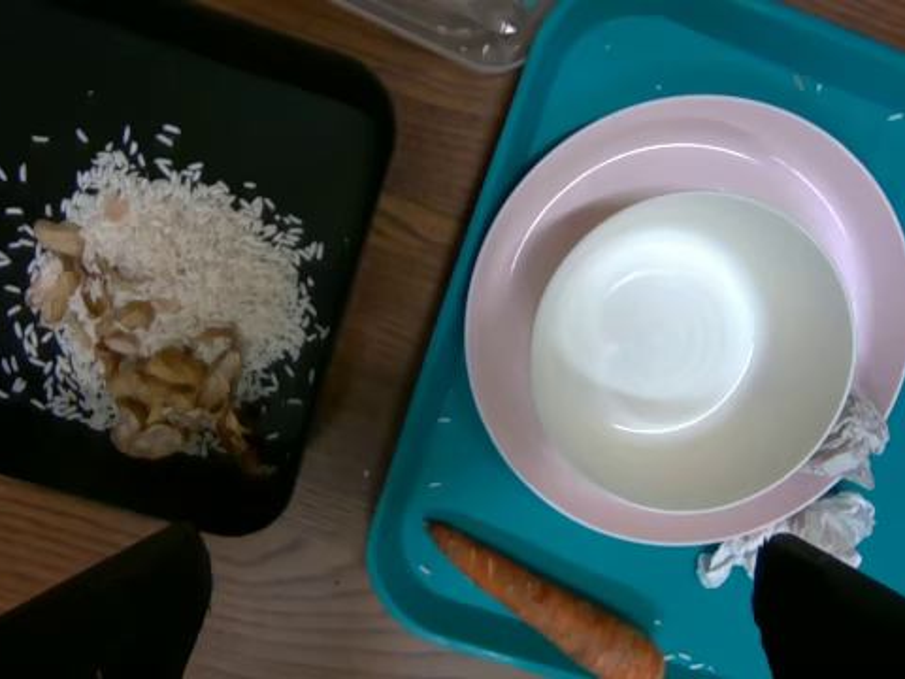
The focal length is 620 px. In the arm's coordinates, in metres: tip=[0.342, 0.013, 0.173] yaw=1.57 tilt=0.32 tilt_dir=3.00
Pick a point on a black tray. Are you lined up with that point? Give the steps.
Black tray: pixel (2, 68)
Where the gripper would land: (464, 369)
Gap right in the image: about -0.185 m
Gap up in the image: about 0.118 m
Image right, in the arm's axes = (cos(yaw), sin(yaw)) = (cos(1.57), sin(1.57)) = (0.001, 1.000)
Image up, in the arm's axes = (-sin(yaw), cos(yaw)) = (-1.000, 0.001)
Move = gap right * image right + gap up * image up = -0.185 * (0.001, 1.000) + 0.118 * (-1.000, 0.001) = (-0.118, -0.185) m
New position = tip + move = (0.342, 0.013) + (-0.118, -0.185) = (0.224, -0.172) m
Distance to move = sqrt((-0.118)^2 + (-0.185)^2) = 0.219 m
Lined up (within 0.02 m)? 0.219 >= 0.02, so no
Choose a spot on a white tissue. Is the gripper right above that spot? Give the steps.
White tissue: pixel (856, 440)
Where the gripper would land: (464, 369)
Gap right in the image: about 0.155 m
Gap up in the image: about -0.025 m
Image right, in the arm's axes = (cos(yaw), sin(yaw)) = (cos(1.57), sin(1.57)) = (0.001, 1.000)
Image up, in the arm's axes = (-sin(yaw), cos(yaw)) = (-1.000, 0.001)
Move = gap right * image right + gap up * image up = 0.155 * (0.001, 1.000) + (-0.025) * (-1.000, 0.001) = (0.025, 0.155) m
New position = tip + move = (0.342, 0.013) + (0.025, 0.155) = (0.367, 0.168) m
Distance to move = sqrt(0.025^2 + 0.155^2) = 0.157 m
Lined up (within 0.02 m)? 0.157 >= 0.02, so no
